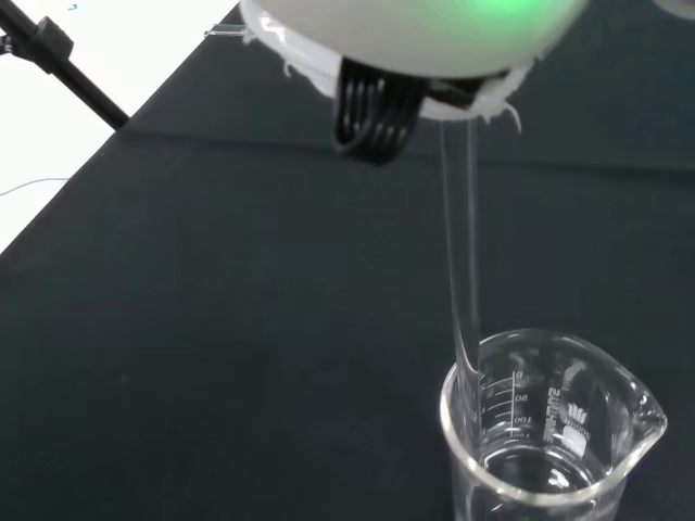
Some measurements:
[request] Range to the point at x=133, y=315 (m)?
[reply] 0.422m
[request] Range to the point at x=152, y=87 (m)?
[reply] 2.111m
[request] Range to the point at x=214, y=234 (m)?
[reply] 0.465m
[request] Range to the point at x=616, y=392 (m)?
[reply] 0.239m
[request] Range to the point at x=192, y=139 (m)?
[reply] 0.554m
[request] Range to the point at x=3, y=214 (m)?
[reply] 1.817m
